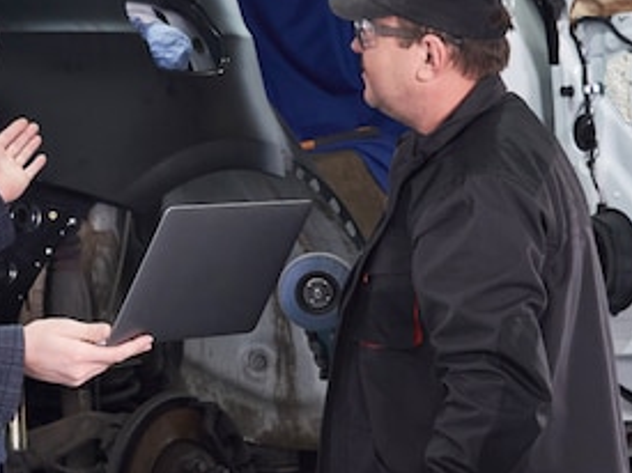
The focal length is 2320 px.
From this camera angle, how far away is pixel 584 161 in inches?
209

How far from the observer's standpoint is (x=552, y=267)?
133 inches

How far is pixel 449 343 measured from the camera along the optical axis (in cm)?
326

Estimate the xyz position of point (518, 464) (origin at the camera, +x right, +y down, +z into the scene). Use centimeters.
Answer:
(28, 32, 327)

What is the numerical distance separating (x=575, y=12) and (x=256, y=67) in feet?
3.07

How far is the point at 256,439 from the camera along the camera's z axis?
4.64 meters

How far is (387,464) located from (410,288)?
0.88 feet

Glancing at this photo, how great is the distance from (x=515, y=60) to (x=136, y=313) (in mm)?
1937

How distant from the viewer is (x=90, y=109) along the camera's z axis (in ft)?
13.6

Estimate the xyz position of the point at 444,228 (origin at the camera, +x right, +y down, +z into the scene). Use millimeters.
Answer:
(183, -11, 3317)

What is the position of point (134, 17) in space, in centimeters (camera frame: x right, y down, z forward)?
(-34, -41, 432)

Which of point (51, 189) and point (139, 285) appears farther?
point (51, 189)

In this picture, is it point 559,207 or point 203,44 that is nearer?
point 559,207

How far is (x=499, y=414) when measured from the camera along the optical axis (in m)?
3.21

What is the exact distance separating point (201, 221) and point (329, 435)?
0.38 metres

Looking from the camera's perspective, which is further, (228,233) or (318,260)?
(318,260)

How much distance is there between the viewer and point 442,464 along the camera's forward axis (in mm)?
3229

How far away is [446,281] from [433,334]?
0.26 ft

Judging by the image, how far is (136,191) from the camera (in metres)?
4.24

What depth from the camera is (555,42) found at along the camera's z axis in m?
5.25

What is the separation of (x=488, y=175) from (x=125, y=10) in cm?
120
